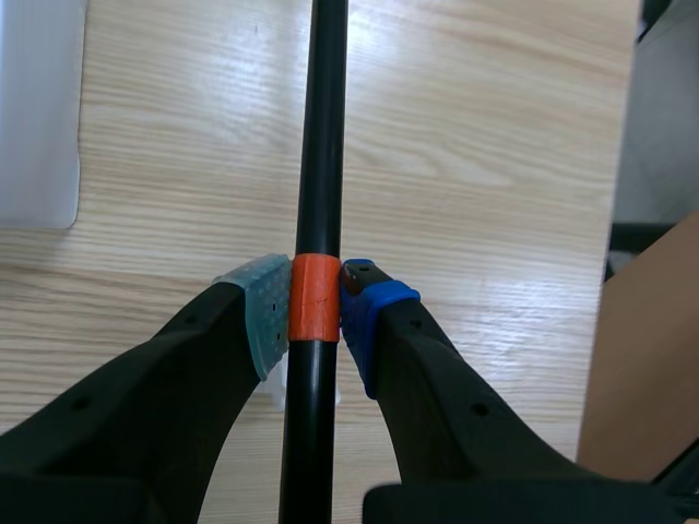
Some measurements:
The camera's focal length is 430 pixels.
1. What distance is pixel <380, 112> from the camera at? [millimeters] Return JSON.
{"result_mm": 260}
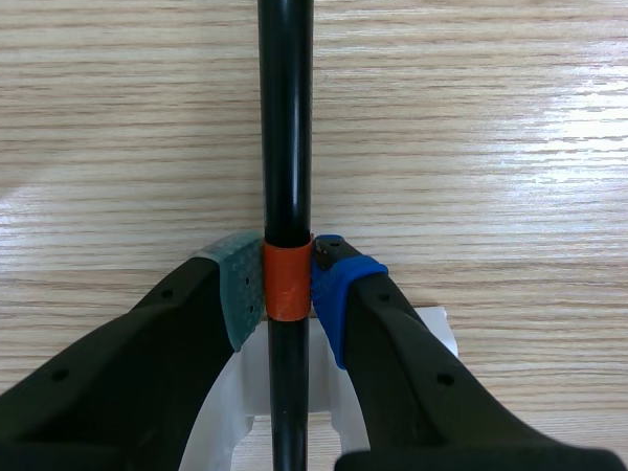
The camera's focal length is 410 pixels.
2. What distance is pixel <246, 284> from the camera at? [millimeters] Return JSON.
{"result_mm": 105}
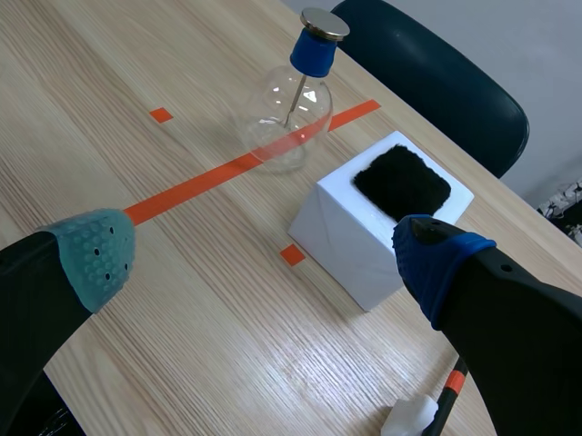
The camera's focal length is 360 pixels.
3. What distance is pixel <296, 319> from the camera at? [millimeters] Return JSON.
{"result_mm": 307}
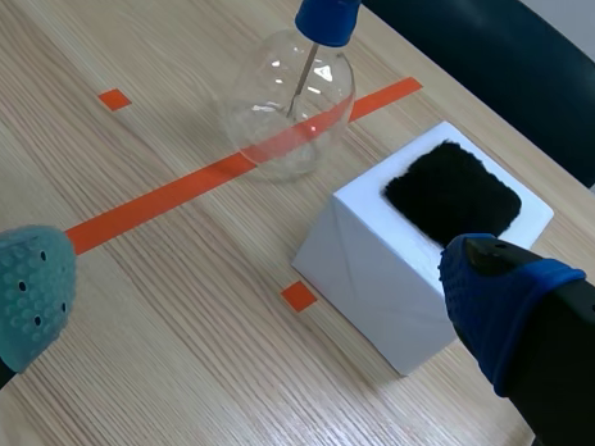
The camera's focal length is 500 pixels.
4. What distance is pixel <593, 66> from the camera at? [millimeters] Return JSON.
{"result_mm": 602}
